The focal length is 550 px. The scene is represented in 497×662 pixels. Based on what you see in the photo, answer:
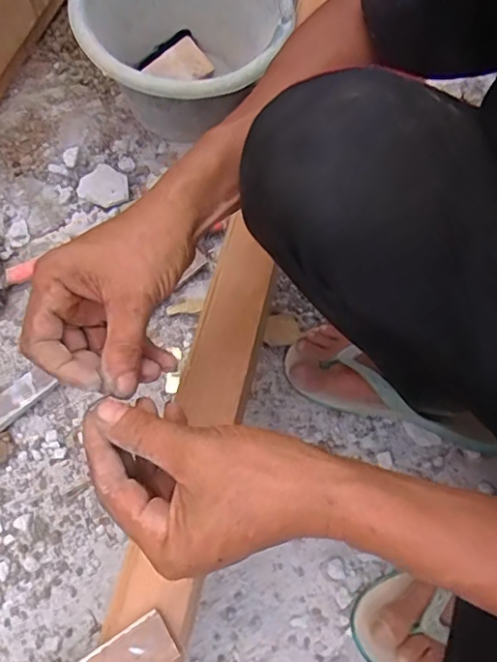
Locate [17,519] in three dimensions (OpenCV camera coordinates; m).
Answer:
(-0.235, 0.192, 0.569)

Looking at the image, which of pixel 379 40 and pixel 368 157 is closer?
pixel 368 157

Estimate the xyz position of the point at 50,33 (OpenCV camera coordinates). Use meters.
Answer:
(-0.309, -0.466, 0.837)

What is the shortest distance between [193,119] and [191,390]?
39.7 centimetres

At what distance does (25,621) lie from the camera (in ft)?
1.748

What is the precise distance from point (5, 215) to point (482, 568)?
660 mm

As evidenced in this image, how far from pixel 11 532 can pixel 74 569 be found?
0.076 meters

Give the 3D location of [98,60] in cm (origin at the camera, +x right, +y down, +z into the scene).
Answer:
(-16.3, -29.4, 58.4)

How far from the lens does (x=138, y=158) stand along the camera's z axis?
753mm

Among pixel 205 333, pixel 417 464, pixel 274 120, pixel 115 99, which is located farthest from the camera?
pixel 115 99

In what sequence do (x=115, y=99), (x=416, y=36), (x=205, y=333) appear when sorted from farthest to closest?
(x=115, y=99) → (x=205, y=333) → (x=416, y=36)

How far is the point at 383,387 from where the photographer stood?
23.78 inches

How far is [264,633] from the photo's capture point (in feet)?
1.813

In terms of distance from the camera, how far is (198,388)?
0.452 meters

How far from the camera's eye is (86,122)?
0.755 m

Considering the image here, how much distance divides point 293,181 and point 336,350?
1.298ft

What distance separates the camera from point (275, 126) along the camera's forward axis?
11.88 inches

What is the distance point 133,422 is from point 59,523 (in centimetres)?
34.2

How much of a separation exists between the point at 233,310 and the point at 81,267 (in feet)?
0.605

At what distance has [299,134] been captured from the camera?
0.284m

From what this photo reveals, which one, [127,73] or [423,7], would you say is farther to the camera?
[127,73]

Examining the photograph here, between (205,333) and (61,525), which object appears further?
(61,525)

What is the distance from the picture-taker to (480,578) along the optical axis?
0.854 ft
